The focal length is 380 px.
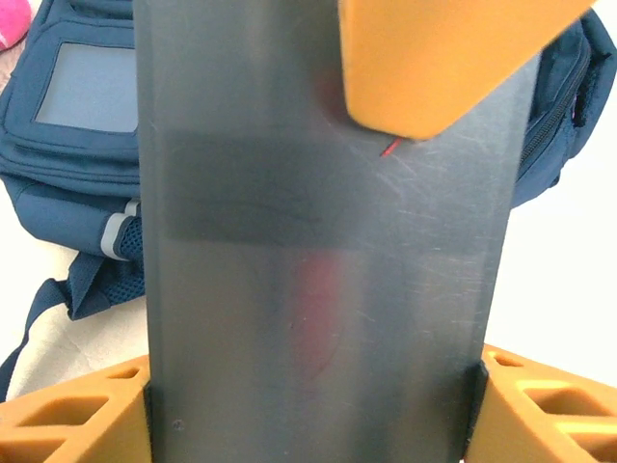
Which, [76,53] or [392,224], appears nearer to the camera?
[392,224]

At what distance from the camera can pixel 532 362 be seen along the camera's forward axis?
0.079 meters

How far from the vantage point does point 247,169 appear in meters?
0.064

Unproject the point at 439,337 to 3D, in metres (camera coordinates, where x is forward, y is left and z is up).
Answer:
(0.072, -0.026, -0.021)

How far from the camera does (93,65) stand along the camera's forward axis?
0.908 ft

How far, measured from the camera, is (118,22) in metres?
0.291

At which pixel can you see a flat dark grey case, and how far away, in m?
[318, 252], 0.067 m

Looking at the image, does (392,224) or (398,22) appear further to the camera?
(392,224)

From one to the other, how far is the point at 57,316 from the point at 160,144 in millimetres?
288

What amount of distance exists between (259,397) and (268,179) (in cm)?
4.2

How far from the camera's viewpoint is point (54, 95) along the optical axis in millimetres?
273

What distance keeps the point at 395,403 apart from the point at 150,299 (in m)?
0.052

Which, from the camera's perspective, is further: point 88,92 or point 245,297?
point 88,92

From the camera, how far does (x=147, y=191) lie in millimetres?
65

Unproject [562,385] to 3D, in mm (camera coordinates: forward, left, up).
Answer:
(70, -49, -30)

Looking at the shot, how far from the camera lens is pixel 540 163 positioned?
235mm

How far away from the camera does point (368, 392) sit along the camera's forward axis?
0.242 feet

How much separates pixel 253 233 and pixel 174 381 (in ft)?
0.110
